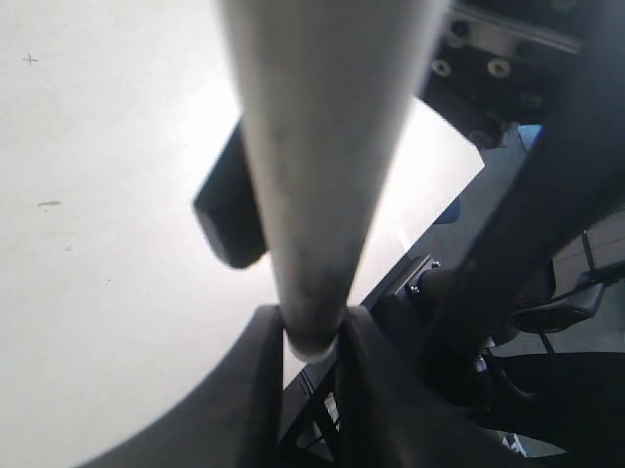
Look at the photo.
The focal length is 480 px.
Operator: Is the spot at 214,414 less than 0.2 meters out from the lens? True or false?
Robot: True.
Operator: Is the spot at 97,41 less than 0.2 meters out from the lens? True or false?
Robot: False.
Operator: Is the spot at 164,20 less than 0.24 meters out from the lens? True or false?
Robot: False.
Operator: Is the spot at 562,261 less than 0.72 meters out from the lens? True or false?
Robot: True.
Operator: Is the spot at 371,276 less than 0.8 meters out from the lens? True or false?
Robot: True.
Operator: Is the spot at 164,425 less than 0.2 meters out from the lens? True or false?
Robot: True.
